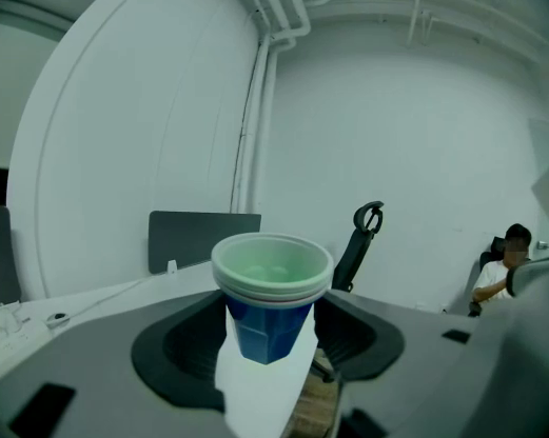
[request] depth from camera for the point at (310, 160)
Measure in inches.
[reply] 47.8in.
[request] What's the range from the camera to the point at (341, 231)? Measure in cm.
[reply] The point at (341, 231) sits about 116.9cm away.
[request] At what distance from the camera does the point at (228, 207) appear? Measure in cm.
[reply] That's 103.6cm.
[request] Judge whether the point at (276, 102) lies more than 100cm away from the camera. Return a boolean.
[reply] true
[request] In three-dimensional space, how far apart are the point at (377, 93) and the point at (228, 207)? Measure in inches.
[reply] That's roughly 62.7in.
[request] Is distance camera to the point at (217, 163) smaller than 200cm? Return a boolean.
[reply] true
